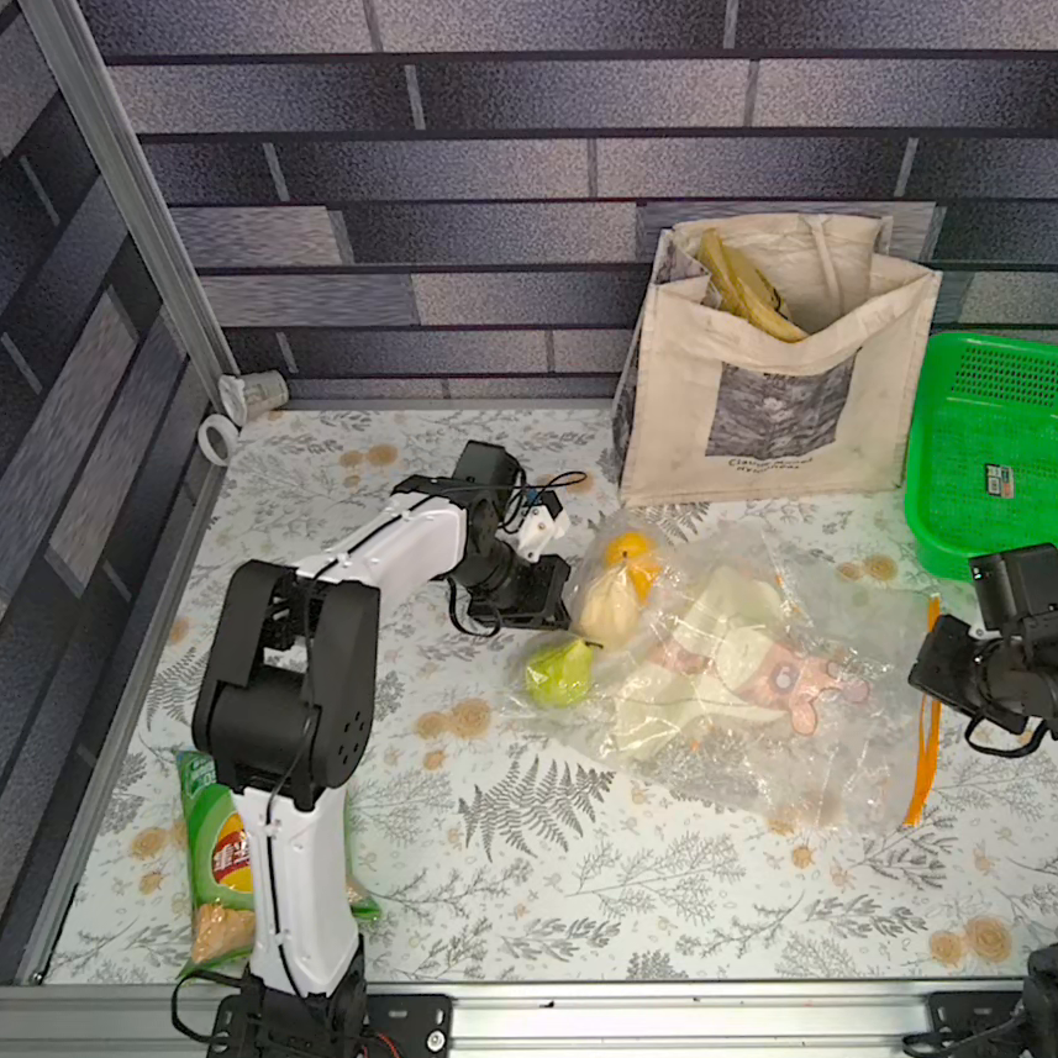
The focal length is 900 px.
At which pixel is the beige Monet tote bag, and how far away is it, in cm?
(709, 404), 99.5 cm
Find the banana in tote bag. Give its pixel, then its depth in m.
(743, 288), 0.965 m
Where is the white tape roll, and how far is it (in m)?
(242, 396), 1.172 m
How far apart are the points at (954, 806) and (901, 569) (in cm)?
28.2
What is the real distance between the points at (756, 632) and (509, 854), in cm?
32.1
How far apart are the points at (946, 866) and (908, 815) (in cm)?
17.3
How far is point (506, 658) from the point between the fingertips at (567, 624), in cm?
8.3
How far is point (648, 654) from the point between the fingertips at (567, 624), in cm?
9.4
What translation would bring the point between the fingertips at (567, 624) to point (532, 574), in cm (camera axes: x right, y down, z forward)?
-3.0, -6.2, -8.2
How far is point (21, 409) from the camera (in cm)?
83.0
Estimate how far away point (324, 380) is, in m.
1.253
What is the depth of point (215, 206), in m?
1.036
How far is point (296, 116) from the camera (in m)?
0.955
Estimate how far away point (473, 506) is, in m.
0.751
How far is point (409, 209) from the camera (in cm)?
104.6
